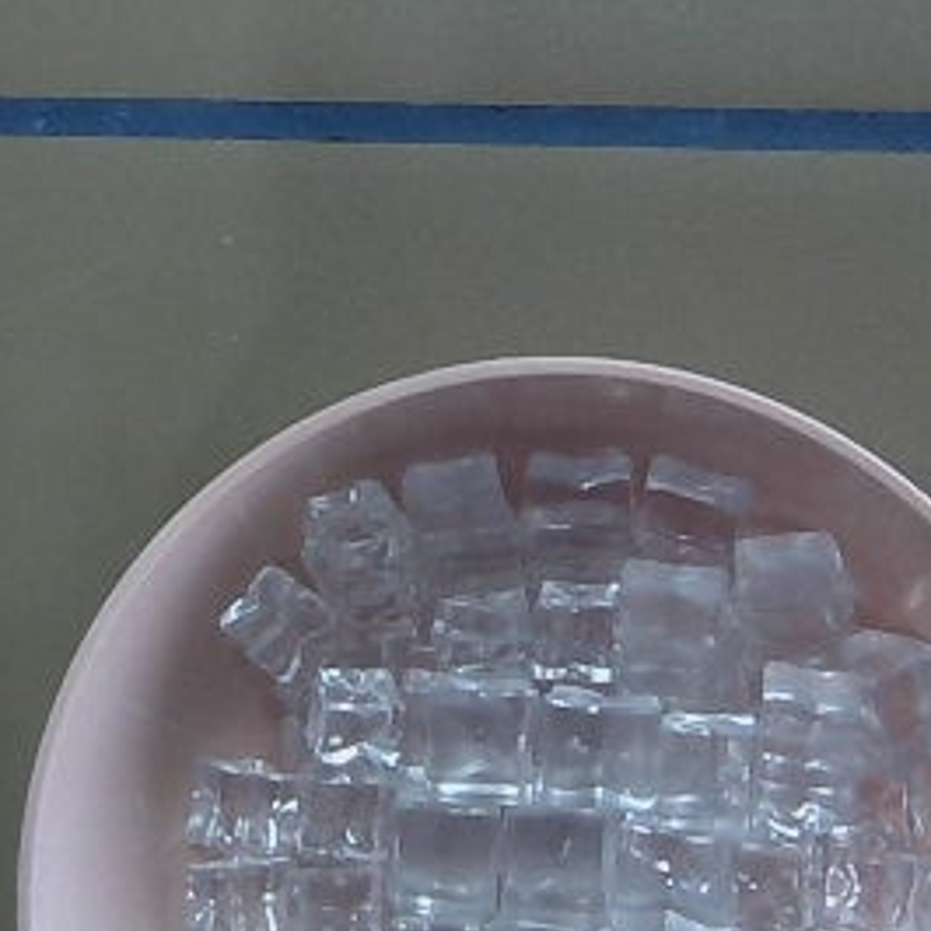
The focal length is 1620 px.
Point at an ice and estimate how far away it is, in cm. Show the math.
Position in the image: (229, 894)
Endpoints: (187, 904), (278, 904)
Size in the image = 278 - 187 = 91 px
True size ~ 2.0 cm
Distance from the camera = focal length * true size / size in the image = 1620 * 2.0 / 91 = 35.6 cm
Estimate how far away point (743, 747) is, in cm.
33.9
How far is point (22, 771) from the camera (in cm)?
40.8
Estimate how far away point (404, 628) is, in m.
0.35
